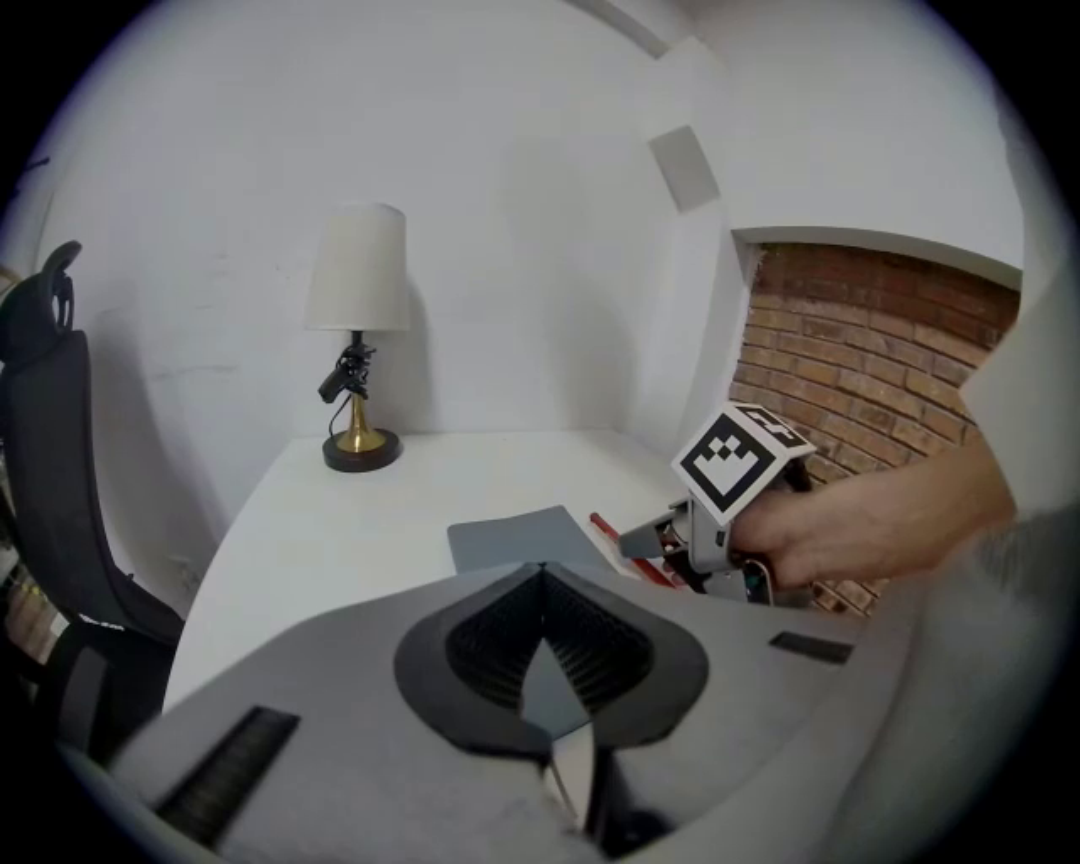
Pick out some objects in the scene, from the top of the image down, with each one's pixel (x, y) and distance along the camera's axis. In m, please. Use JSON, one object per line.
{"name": "table lamp", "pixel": [358, 284], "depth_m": 0.253}
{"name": "gray notebook", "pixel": [549, 534], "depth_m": 0.285}

